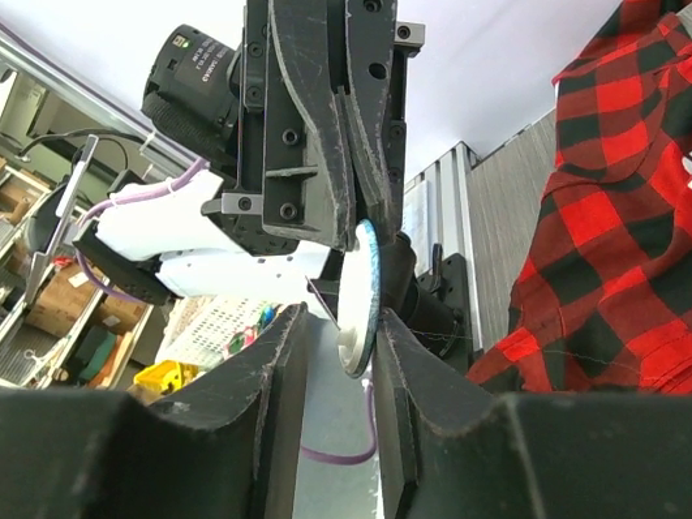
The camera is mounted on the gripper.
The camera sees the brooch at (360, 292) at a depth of 5.4 inches.
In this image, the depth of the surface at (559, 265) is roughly 16.2 inches.
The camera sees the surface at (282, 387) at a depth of 3.6 inches.
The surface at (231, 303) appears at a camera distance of 34.8 inches.
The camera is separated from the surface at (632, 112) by 17.9 inches.
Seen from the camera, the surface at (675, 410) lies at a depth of 1.3 inches.
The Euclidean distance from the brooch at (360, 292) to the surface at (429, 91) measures 22.9 inches.
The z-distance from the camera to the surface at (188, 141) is 11.9 inches.
